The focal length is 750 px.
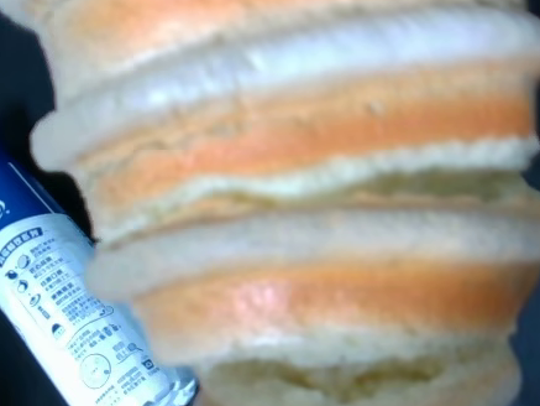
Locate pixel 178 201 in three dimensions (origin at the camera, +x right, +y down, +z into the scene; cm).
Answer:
(-0.9, 0.0, 7.6)

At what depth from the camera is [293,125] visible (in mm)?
73

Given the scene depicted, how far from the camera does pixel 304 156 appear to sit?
73 millimetres

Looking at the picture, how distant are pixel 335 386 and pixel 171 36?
3.9 centimetres

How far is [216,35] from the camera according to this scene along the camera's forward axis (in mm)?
75

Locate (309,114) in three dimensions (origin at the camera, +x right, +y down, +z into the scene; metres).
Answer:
(0.004, -0.009, 0.073)

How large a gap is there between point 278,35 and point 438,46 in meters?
0.016

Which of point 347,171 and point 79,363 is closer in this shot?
point 347,171

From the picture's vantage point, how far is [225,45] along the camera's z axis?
7.4 cm

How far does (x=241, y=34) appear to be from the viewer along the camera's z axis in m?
0.074

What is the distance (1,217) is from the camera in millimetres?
263

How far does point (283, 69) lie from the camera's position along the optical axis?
0.072 metres

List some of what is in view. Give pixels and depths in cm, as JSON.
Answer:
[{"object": "loaf", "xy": [292, 197], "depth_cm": 7.4}, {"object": "white-and-blue bottle", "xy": [57, 296], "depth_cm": 25.1}]

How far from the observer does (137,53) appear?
0.252 feet
